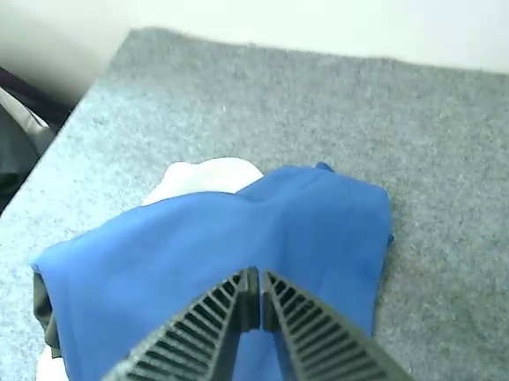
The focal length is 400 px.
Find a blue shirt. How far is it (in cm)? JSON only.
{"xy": [221, 256], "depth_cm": 28.3}
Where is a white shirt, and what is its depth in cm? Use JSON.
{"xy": [207, 175], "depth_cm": 38.5}
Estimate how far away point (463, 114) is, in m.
0.444
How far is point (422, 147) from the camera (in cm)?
43.0
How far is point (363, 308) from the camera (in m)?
0.328
